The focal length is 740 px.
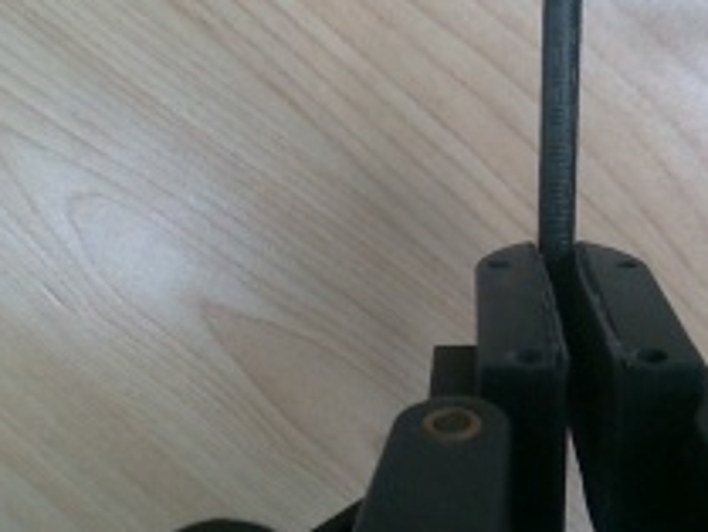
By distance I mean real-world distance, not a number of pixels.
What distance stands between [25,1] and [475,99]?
4.42 inches

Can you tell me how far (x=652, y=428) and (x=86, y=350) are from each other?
0.560ft

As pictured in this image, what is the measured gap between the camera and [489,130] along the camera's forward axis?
168 mm

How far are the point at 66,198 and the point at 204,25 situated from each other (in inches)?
2.27

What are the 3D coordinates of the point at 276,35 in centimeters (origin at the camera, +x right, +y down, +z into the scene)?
(-1.7, -5.4, 17.8)

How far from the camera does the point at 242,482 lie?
0.672 ft

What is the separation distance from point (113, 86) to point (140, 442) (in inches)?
3.66

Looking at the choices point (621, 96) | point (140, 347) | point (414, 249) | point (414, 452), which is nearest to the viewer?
point (414, 452)

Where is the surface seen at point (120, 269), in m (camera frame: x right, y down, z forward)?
(-0.058, 0.001, 0.202)

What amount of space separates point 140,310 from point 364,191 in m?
0.07

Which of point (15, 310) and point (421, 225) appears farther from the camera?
point (15, 310)

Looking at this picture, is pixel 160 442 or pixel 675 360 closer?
pixel 675 360

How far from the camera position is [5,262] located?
21.1 cm

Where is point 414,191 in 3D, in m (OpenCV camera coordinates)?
(0.015, -0.018, 0.176)

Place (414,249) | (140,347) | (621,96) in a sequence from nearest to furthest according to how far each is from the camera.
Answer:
1. (621,96)
2. (414,249)
3. (140,347)

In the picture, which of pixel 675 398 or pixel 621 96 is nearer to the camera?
pixel 675 398

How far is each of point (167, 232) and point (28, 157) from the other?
0.04m

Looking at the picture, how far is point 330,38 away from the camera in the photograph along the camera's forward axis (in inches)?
6.87

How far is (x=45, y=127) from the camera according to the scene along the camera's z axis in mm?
199

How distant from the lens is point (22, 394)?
21.8 centimetres

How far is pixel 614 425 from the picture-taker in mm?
71

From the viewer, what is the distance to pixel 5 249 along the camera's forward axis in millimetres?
210

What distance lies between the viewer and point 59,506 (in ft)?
0.73
